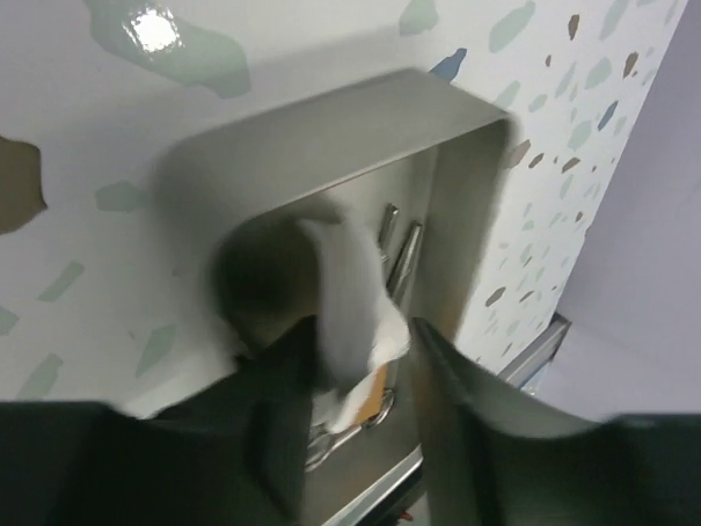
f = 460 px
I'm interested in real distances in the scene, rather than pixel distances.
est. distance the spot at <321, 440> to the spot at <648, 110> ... 294 mm
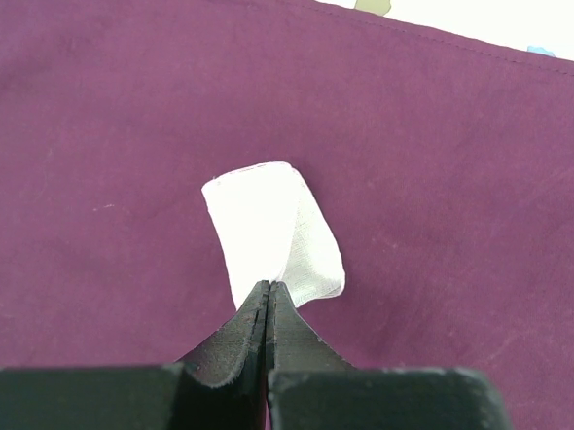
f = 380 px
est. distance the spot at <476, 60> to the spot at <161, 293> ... 189 mm
